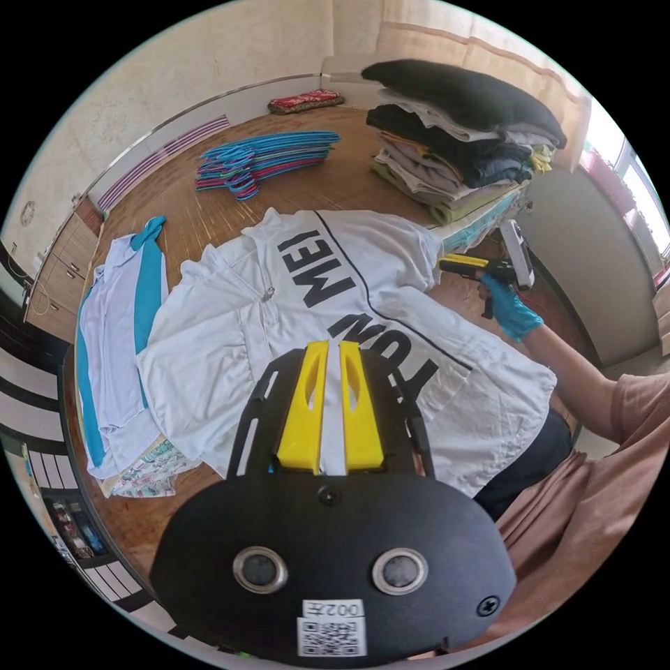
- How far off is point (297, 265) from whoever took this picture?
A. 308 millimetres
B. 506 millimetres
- A.
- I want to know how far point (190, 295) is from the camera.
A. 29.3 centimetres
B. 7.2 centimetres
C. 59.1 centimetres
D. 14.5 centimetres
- A.
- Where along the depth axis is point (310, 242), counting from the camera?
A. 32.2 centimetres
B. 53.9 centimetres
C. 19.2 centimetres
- A.
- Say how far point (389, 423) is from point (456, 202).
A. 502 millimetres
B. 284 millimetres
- A.
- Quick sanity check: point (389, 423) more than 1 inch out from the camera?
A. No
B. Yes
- B.
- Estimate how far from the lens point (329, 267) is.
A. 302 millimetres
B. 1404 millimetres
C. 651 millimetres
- A.
